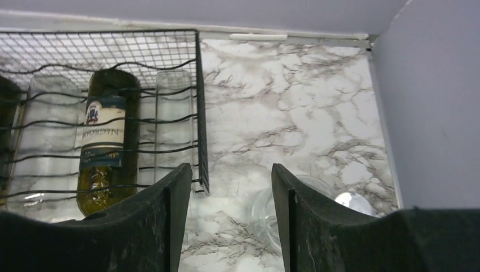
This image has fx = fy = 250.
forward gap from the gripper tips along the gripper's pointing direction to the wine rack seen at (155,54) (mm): 338
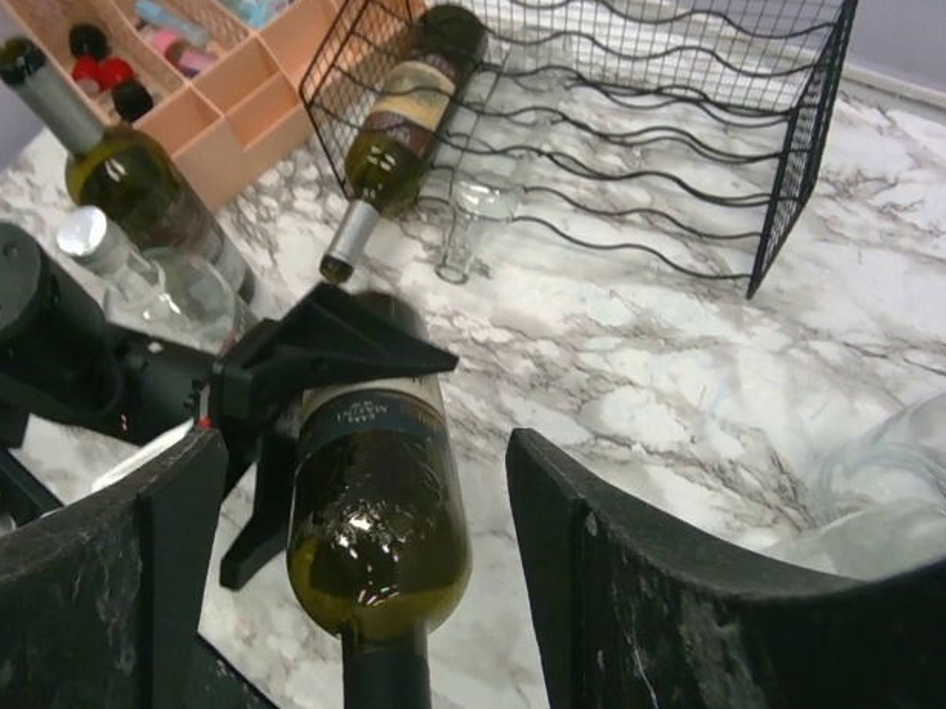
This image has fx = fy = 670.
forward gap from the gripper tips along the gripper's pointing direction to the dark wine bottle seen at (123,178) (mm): 297
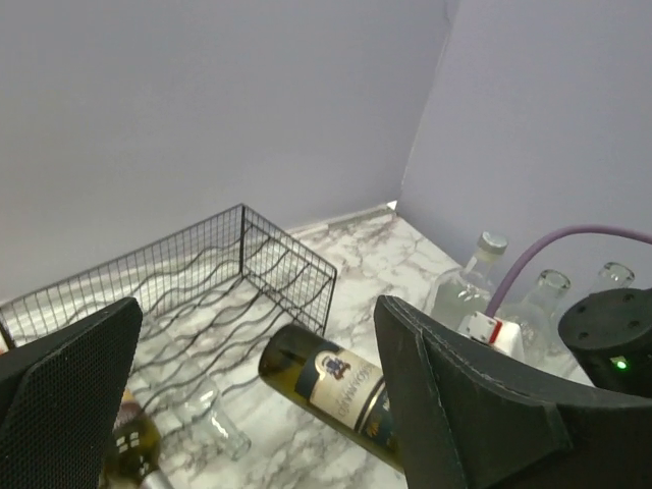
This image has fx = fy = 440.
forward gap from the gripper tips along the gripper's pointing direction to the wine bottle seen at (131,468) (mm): 39
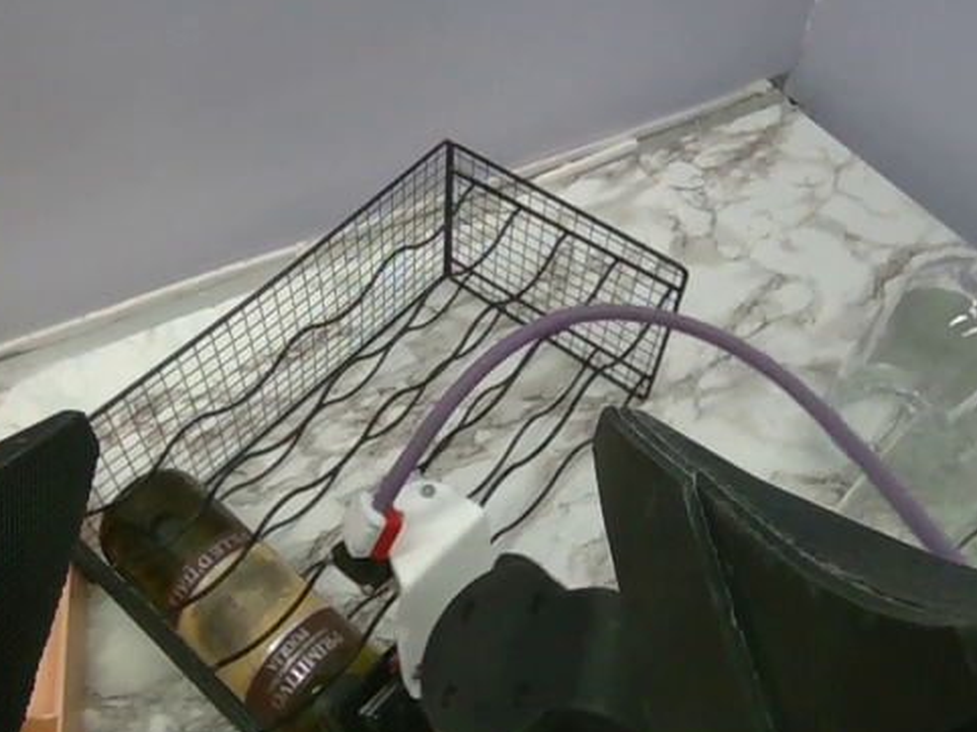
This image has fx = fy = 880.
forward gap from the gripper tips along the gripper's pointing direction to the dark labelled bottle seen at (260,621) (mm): 101
